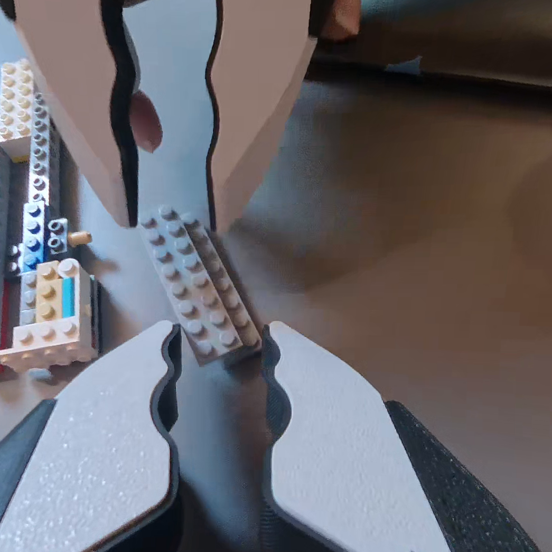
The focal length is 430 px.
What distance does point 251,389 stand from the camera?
0.145 meters

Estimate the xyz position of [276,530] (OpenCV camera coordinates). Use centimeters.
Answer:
(0.0, 4.3, 6.5)

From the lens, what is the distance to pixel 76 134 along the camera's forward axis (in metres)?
0.121

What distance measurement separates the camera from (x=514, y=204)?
0.593ft

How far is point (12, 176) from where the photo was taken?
0.198 meters

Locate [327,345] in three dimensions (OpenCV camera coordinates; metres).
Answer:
(0.017, 0.027, 0.153)

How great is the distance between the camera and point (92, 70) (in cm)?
11.5

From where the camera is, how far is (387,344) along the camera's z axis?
15.3cm

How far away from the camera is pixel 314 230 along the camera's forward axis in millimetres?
178

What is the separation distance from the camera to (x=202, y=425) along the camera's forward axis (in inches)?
5.46

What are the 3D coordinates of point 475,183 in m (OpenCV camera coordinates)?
(0.075, -0.032, 0.186)

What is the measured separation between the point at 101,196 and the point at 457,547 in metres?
0.126

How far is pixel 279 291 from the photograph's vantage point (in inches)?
6.47
